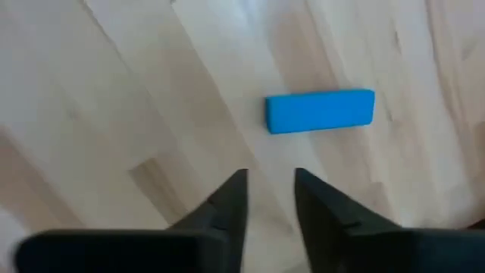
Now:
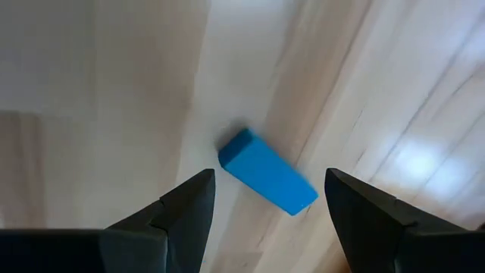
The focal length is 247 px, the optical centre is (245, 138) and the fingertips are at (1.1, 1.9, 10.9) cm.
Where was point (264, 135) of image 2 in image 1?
[290, 90]
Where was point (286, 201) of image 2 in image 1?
[350, 118]
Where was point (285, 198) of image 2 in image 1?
[346, 117]
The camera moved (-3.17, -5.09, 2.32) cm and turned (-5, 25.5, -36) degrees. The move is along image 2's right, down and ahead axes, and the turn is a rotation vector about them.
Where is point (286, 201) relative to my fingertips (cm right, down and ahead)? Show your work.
Match in image 1: (350, 118)
Lens distortion: small
With the camera's turn undone = (350, 118) rotated by (5, -25.5, 36) degrees = (240, 128)
Parallax in y = 128 − 201 = -73 px
Pixels from centre = 128 − 138 = -10 px
Depth = (focal length × move down − pixels from centre × move ahead) ÷ parallax = (247 × (-5.09) − (-10) × 2.32) ÷ (-73) = (-1257.23 − (-23.2)) ÷ (-73) = -1234.03 ÷ (-73) = 16.9 cm
Right of the camera = (x − centre x) × depth ÷ focal length = (286 − 245) × 16.9 ÷ 247 = 2.8 cm
Down from the camera = (y − centre y) × depth ÷ focal length = (201 − 138) × 16.9 ÷ 247 = 4.3 cm
From the fingertips = (right, down, depth) − fingertips = (2.8, 4.3, 16.9) − (1.1, 1.9, 10.9) = (1.7, 2.4, 6.0) cm
If I closed now, would that point be between the fingertips? no
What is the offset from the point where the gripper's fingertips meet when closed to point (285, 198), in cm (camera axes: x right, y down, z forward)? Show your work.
Match in image 1: (346, 117)
Lens distortion: small
With the camera's turn undone = (346, 117) rotated by (5, -25.5, 36) degrees = (238, 125)
Parallax in y = 125 − 198 = -73 px
Pixels from centre = 125 − 138 = -13 px
Depth = (focal length × move down − pixels from centre × move ahead) ÷ parallax = (247 × (-5.09) − (-13) × 2.32) ÷ (-73) = (-1257.23 − (-30.16)) ÷ (-73) = -1227.07 ÷ (-73) = 16.8 cm
Right of the camera = (x − centre x) × depth ÷ focal length = (285 − 245) × 16.8 ÷ 247 = 2.7 cm
Down from the camera = (y − centre y) × depth ÷ focal length = (198 − 138) × 16.8 ÷ 247 = 4.1 cm
From the fingertips = (right, down, depth) − fingertips = (2.7, 4.1, 16.8) − (1.1, 1.9, 10.9) = (1.6, 2.2, 5.9) cm
If I closed now, would that point be between the fingertips? no
